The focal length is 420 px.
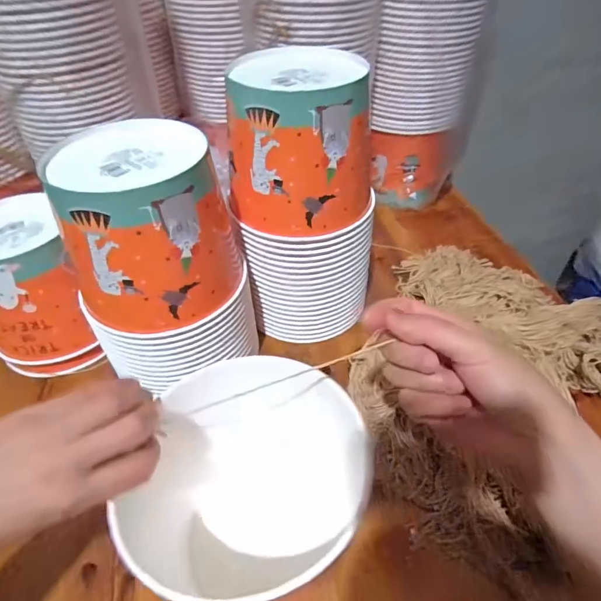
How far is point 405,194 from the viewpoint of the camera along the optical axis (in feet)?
2.314

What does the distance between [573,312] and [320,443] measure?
32.4 centimetres

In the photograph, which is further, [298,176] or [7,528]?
[298,176]

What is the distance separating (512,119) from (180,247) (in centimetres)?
143.5

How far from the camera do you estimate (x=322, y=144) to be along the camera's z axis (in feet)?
1.186

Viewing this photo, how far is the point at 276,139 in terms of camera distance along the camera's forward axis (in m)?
0.357

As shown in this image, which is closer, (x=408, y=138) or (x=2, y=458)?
(x=2, y=458)

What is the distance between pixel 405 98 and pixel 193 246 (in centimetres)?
46.5

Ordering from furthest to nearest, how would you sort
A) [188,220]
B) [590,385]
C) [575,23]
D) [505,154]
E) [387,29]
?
[505,154], [575,23], [387,29], [590,385], [188,220]

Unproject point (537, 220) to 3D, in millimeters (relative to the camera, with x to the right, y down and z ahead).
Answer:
(835, -281, 1470)

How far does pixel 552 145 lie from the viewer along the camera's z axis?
4.346 ft

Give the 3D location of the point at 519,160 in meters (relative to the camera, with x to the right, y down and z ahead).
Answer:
(0.753, -0.482, 1.431)

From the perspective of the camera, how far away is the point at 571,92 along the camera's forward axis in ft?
3.959

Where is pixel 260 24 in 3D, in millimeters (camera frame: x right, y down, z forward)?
(-52, -356, 539)

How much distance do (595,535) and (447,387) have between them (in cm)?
10.5

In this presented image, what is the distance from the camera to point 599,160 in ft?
3.982

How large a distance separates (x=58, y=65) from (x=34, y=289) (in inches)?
10.13

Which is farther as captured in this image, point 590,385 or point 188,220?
point 590,385

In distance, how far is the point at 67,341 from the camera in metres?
0.462

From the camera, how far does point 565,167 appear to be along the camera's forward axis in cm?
131.8

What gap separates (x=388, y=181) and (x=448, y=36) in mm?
216

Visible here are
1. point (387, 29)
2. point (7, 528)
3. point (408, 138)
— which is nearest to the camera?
point (7, 528)

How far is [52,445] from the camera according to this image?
240 millimetres
